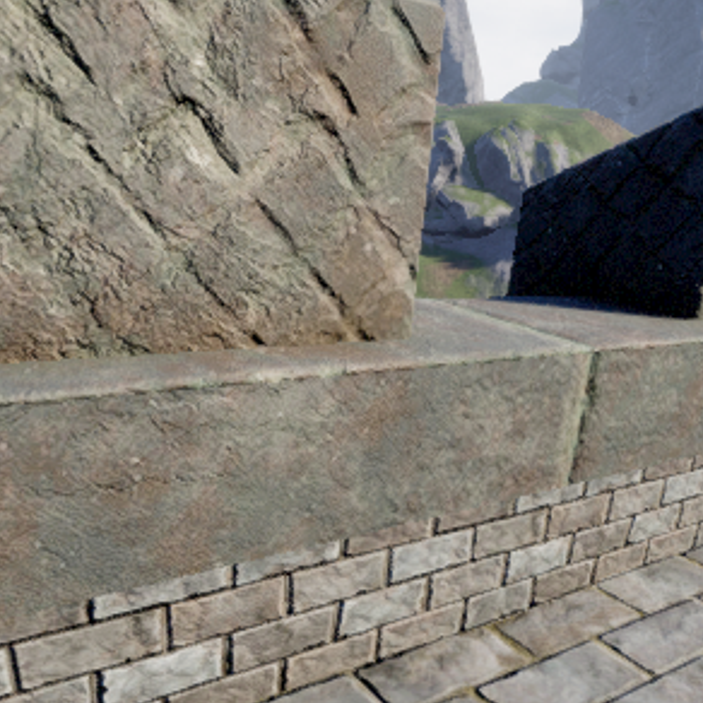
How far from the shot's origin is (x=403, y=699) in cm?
231

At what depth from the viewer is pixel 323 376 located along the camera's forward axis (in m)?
2.12

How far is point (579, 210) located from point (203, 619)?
294 cm

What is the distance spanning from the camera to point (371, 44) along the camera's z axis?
90.3 inches

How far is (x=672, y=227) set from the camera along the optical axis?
363cm

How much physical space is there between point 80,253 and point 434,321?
4.54ft

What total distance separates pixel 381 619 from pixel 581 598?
1046mm

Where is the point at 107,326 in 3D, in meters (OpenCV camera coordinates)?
(-0.62, -0.05, 2.05)

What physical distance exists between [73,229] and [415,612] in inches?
62.9

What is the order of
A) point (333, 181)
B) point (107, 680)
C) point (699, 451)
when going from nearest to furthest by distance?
point (107, 680) < point (333, 181) < point (699, 451)

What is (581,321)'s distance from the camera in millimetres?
3255

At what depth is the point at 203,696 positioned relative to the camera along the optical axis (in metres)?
2.14

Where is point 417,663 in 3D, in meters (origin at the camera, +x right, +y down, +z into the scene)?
(0.23, 1.08, 2.52)

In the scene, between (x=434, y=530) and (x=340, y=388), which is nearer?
(x=340, y=388)

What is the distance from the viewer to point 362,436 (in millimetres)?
2235

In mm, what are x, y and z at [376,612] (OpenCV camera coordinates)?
(87, 876, 2456)

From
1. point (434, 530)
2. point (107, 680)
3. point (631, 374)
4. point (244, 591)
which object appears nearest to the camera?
point (107, 680)

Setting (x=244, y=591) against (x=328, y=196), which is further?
(x=328, y=196)

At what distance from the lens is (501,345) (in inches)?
104

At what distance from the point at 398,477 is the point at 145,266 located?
944 millimetres

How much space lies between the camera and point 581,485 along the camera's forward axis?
2.91 m

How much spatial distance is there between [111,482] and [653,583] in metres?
2.41

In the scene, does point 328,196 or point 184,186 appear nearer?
point 184,186
